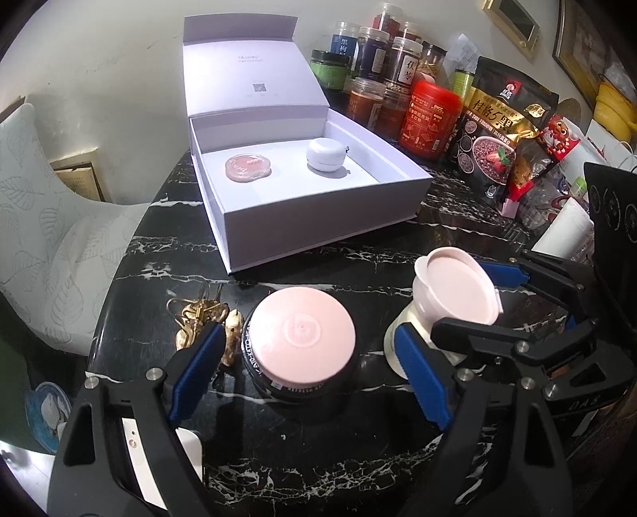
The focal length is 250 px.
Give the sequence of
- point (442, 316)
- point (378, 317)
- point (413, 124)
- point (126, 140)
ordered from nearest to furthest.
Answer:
1. point (442, 316)
2. point (378, 317)
3. point (413, 124)
4. point (126, 140)

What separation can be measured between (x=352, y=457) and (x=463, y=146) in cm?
52.8

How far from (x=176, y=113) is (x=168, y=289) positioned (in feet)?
1.836

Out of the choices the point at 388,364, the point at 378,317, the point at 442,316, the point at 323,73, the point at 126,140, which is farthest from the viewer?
the point at 126,140

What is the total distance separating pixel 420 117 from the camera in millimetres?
382

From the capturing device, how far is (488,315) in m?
0.112

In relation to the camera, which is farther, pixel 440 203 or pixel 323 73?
pixel 323 73

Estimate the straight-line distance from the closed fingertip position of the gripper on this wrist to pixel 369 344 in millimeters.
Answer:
65

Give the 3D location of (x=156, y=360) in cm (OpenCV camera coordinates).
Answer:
(-10.5, 7.2, 13.1)

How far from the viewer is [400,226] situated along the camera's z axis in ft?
0.873

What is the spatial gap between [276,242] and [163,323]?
0.109 metres

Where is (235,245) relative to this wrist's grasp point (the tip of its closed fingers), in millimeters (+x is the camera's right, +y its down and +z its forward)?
(-54, -42, 40)

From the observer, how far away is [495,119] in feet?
0.993

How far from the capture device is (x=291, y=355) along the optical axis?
9.9cm

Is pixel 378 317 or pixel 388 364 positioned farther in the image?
pixel 378 317

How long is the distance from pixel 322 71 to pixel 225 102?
7.67 inches

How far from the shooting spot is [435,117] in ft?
1.197

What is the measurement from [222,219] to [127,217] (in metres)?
0.660

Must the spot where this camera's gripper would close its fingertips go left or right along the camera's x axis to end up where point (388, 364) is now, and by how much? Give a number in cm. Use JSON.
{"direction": "right", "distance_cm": 5.6}

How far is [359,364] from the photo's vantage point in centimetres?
15.6

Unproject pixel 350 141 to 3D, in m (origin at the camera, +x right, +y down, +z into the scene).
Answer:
(0.059, -0.171, 0.338)

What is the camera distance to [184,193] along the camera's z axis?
0.248 metres

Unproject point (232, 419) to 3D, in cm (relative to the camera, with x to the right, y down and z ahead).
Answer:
(-4.8, 10.0, 11.8)

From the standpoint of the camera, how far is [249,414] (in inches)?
4.82

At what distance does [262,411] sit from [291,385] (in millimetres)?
51

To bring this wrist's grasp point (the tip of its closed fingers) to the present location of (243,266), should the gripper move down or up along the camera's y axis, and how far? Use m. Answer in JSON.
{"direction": "up", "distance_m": 0.025}
